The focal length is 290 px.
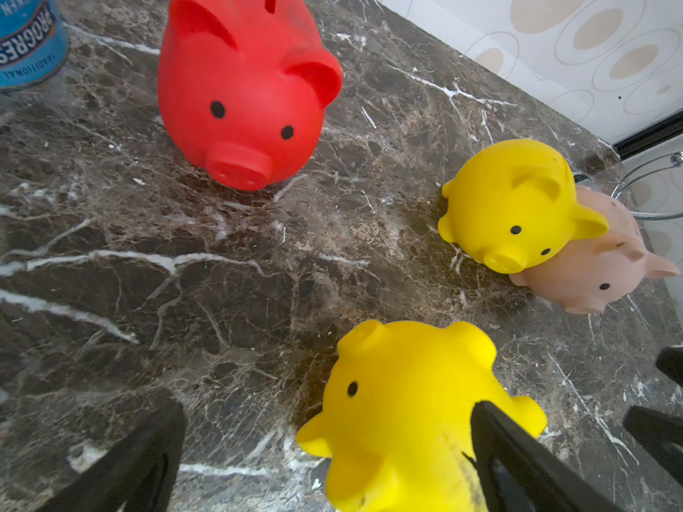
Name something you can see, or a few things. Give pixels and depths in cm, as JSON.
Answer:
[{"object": "red piggy bank", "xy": [243, 88], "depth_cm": 13.8}]

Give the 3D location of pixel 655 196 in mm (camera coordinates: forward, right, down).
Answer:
(637, 654, -116)

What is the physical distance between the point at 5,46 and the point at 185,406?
0.706 feet

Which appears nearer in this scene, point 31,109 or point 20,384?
point 20,384

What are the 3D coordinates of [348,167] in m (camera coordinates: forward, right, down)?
(0.278, 0.006, -0.081)

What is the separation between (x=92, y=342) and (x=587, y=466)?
458 millimetres

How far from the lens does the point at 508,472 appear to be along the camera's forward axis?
0.081 metres

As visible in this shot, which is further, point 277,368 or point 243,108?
point 277,368

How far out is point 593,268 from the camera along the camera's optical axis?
0.277 meters

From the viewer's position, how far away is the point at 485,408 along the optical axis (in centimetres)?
9.2

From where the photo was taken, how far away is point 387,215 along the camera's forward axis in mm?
284

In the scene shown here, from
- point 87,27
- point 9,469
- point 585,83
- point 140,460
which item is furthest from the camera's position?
point 585,83

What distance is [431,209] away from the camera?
0.316 m

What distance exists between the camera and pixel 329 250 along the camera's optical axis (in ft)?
0.794

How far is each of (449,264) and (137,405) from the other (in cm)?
28.1

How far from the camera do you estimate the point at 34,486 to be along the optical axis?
12.9 centimetres

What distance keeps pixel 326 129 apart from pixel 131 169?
16.8 centimetres

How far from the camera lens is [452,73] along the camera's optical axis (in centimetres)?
42.0
